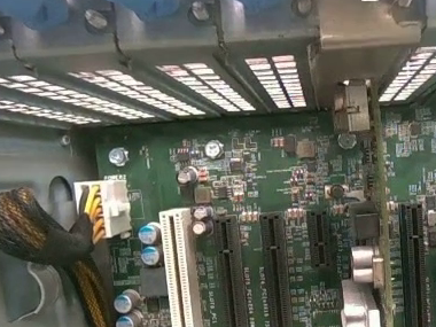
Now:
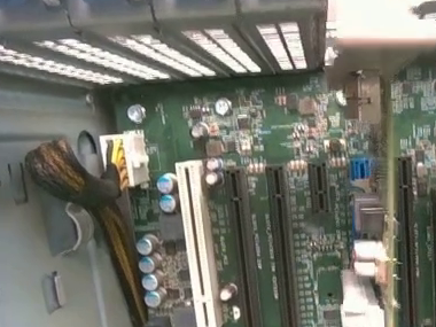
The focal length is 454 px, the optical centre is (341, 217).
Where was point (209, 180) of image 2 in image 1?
[196, 230]
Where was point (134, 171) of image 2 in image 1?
[112, 220]
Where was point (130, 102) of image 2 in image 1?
[112, 144]
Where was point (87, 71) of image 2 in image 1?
[57, 111]
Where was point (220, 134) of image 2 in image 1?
[210, 180]
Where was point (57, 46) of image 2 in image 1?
[12, 84]
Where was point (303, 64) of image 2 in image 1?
[301, 103]
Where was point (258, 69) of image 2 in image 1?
[252, 108]
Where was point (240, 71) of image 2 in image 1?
[232, 110]
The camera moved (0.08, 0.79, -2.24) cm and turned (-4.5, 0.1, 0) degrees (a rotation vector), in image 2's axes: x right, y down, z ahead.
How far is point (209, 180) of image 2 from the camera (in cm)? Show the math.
Match in image 1: (196, 230)
Lens distortion: small
Without the rotation = (196, 230) rotated by (4.5, -0.1, 0) degrees = (195, 194)
Shift in x = 195 − 209 = -14 px
Pixels from centre = 195 − 341 = -146 px
Depth = (focal length × move right − pixels from centre × move ahead) / shift = (454 × 0.08 − (-146) × (-2.24)) / (-14) = (36.32 − 327.04) / (-14) = -290.72 / (-14) = 20.8 cm
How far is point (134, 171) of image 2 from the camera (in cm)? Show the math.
Match in image 1: (112, 220)
Lens distortion: small
Without the rotation = (112, 220) rotated by (4.5, -0.1, 0) degrees = (110, 184)
Shift in x = 110 − 134 = -24 px
Pixels from centre = 110 − 341 = -231 px
Depth = (focal length × move right − pixels from centre × move ahead) / shift = (454 × 0.08 − (-231) × (-2.24)) / (-24) = (36.32 − 517.44) / (-24) = -481.12 / (-24) = 20.0 cm
